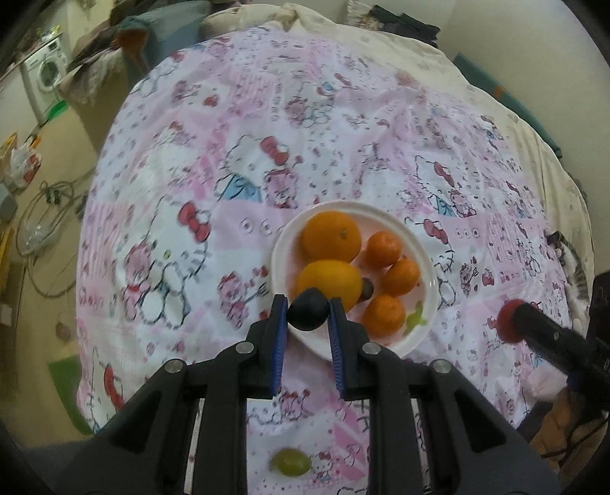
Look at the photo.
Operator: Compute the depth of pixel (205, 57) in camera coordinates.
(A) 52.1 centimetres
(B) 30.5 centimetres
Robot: (B) 30.5 centimetres
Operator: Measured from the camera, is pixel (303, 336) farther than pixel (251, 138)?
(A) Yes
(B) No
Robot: (B) No
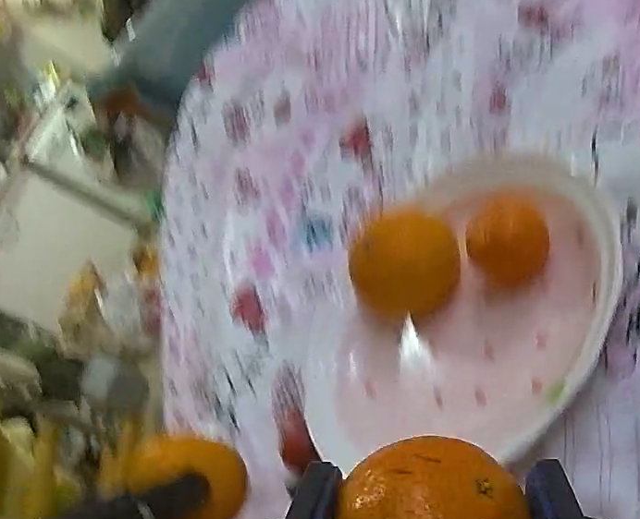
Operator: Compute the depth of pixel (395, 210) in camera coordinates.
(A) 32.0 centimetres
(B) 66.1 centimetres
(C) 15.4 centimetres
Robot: (A) 32.0 centimetres
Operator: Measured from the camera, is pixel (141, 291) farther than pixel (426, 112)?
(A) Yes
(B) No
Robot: (A) Yes
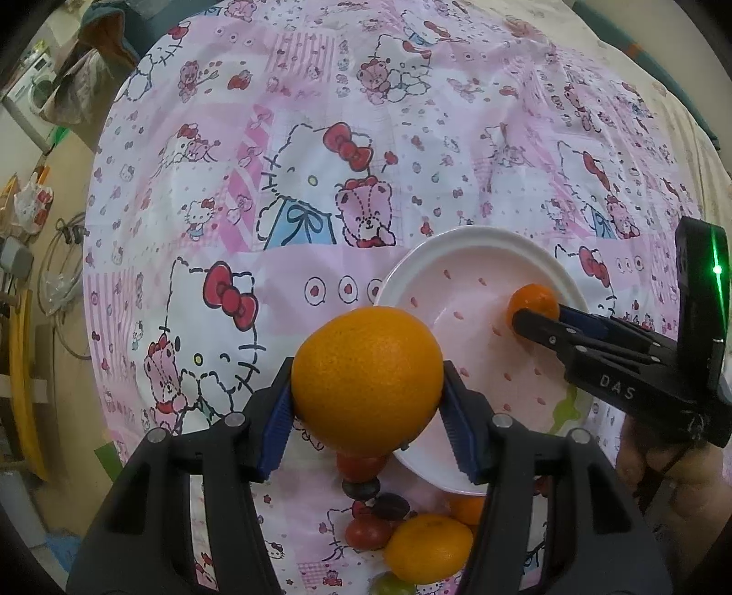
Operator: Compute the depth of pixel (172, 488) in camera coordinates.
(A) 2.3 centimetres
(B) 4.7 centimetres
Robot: (B) 4.7 centimetres
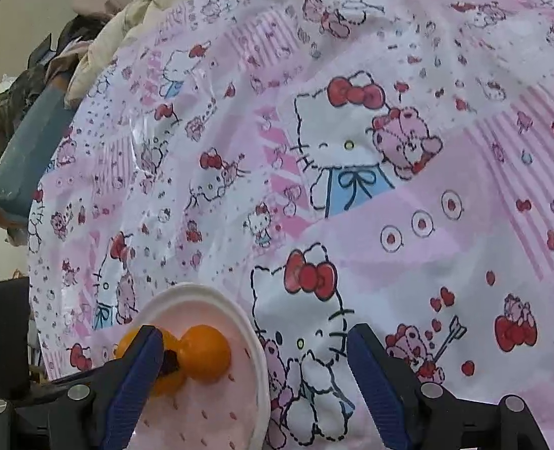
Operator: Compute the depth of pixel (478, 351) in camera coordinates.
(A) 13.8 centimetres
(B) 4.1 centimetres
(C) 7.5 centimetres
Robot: (A) 13.8 centimetres
